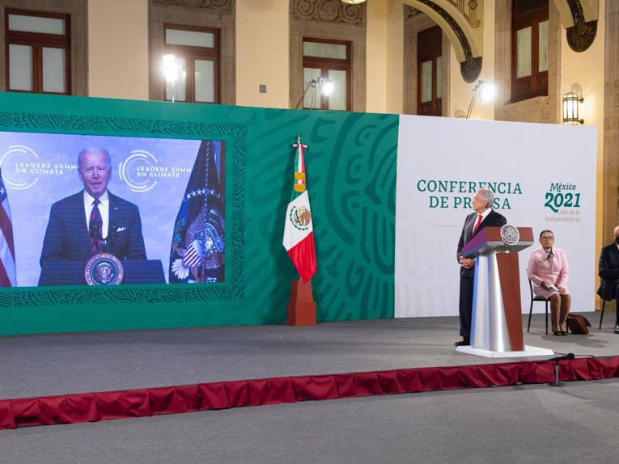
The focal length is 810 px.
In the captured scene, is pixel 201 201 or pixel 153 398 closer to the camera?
pixel 153 398

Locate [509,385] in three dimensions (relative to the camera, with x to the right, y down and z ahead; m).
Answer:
(1.40, 1.08, 5.71)

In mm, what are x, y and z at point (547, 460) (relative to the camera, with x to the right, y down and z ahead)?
(1103, 1060, 3781)

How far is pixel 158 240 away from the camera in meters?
8.19

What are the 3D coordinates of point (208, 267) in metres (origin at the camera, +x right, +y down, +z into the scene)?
(-1.05, 0.36, 8.37)

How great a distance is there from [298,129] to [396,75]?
620 centimetres

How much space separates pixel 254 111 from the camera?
8603 millimetres

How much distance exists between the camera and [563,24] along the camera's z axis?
11.0 metres

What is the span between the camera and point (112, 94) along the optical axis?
1276 cm

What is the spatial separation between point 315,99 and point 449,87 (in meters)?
2.35

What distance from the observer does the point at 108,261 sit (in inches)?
314

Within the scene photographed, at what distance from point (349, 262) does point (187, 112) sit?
7.91 ft

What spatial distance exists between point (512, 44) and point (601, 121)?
2293 millimetres

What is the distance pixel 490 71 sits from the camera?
1244 cm

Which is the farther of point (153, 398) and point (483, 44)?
point (483, 44)

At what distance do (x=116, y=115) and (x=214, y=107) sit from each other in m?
1.03

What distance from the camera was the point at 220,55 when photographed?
44.2ft

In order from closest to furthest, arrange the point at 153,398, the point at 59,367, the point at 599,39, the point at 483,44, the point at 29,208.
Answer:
the point at 153,398 → the point at 59,367 → the point at 29,208 → the point at 599,39 → the point at 483,44

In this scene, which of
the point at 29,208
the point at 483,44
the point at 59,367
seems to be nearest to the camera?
the point at 59,367

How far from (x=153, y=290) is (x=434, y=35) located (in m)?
7.82

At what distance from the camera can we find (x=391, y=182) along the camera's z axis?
9160 mm

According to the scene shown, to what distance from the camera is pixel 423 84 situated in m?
14.2

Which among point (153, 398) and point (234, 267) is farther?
point (234, 267)
